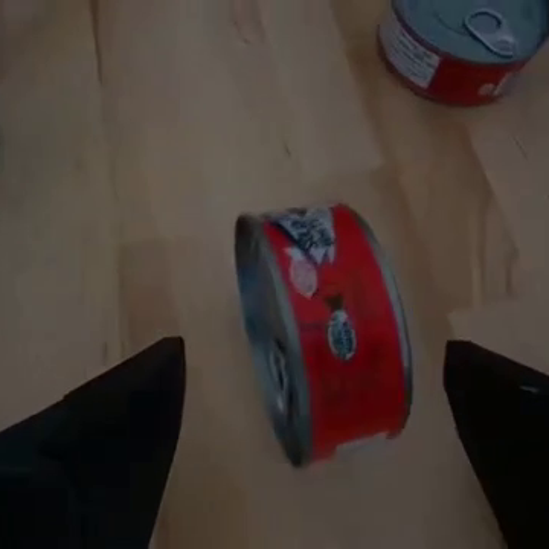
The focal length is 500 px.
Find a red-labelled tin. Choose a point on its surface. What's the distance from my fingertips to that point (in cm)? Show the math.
Where the fingertips would meet: at (325, 365), depth: about 11.0 cm
Red-labelled tin: at (325, 328), depth: about 12.9 cm
Forward = object depth - fingertip depth = 12.9 - 11.0 = 1.9 cm
Right of the fingertips: about 0.2 cm
Down from the fingertips: about -0.6 cm
Total distance = sqrt(forward^2 + right^2 + down^2) = sqrt(1.9^2 + 0.2^2 + (-0.6)^2) = 2.0 cm
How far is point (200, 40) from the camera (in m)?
0.269
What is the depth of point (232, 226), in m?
0.229
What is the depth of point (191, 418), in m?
0.197
